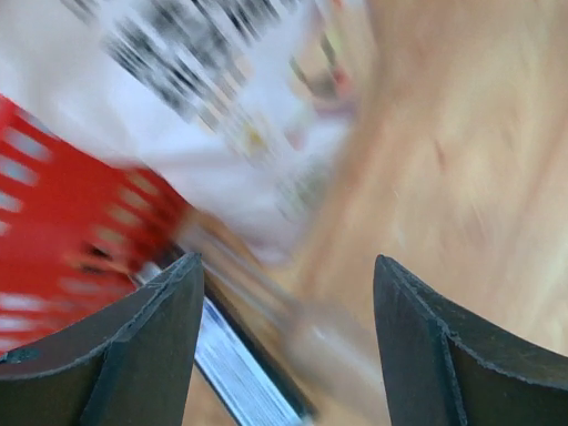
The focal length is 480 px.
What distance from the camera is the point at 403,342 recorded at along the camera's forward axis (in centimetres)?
11.2

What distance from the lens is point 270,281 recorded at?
0.416 m

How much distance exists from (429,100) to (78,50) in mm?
294

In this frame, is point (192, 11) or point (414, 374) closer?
point (414, 374)

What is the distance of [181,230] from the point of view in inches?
18.08

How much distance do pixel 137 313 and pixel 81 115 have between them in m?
0.181

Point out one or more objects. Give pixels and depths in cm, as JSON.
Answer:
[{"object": "blurred dark flat pack", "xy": [251, 387], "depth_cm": 35.2}]

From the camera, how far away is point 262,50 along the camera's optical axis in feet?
0.984

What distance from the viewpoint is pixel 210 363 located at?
0.367 metres

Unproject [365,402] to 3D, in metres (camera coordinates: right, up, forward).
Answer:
(0.062, -0.143, 0.363)

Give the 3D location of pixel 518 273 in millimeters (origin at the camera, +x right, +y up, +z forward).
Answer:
(176, -45, 356)

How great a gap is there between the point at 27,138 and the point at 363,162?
0.862ft

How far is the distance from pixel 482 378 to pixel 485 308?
316 millimetres

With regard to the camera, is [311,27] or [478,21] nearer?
[311,27]

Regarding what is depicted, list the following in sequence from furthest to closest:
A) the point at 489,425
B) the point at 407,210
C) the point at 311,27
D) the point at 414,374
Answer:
the point at 407,210 > the point at 311,27 > the point at 414,374 > the point at 489,425

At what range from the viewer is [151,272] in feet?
1.345

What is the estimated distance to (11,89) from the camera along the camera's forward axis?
8.54 inches

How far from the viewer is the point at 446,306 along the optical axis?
0.110 metres
